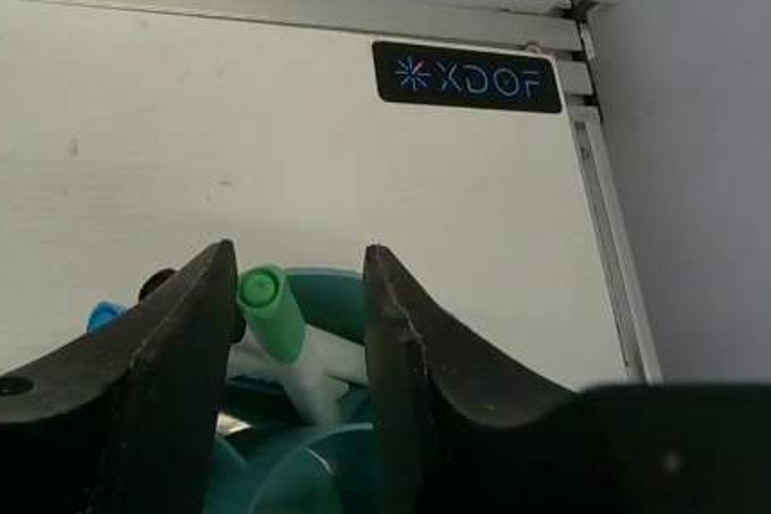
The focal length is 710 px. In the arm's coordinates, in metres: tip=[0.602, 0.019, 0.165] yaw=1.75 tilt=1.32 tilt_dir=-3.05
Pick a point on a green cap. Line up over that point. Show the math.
Green cap: pixel (265, 299)
Spot straight below the gripper: (276, 284)
Offset right in the image ≈ -0.003 m
Offset up in the image ≈ -0.004 m
Image right, in the arm's axes = (cos(yaw), sin(yaw)) = (cos(1.75), sin(1.75)) = (-0.178, 0.984)
Image up, in the arm's axes = (-sin(yaw), cos(yaw)) = (-0.984, -0.178)
Move = offset right × image right + offset up × image up = -0.003 × (-0.178, 0.984) + (-0.004) × (-0.984, -0.178) = (0.004, -0.002) m
New position = tip + move = (0.602, 0.019) + (0.004, -0.002) = (0.606, 0.017) m
Distance to move = √(0.004² + (-0.002)²) = 0.004 m
Lined up before the move (within 0.02 m)? 0.004 < 0.02, so yes
